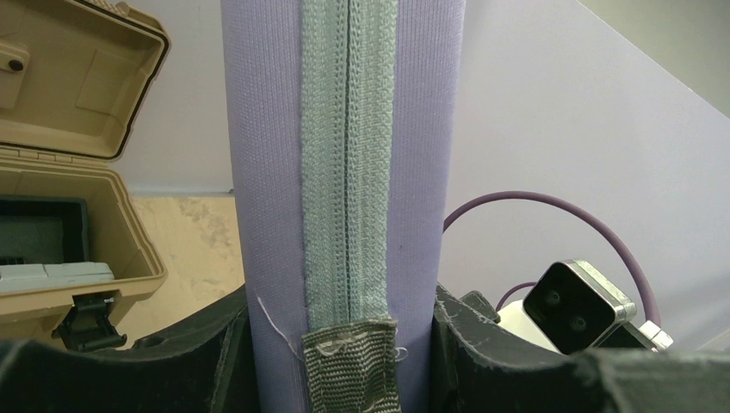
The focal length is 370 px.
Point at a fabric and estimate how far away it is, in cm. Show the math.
Location: (348, 350)
Endpoints: (307, 370), (394, 365)
Apparent size = sqrt((394 - 307)**2 + (370 - 365)**2) = 87 px
Physical size ~ 1.8 cm
Distance = focal length * physical size / apparent size = 370 * 1.8 / 87 = 7.7 cm
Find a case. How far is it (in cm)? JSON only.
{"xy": [84, 47], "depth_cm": 49.6}
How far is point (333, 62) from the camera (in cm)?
6.3
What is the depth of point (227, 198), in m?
1.055
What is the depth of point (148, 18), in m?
0.499
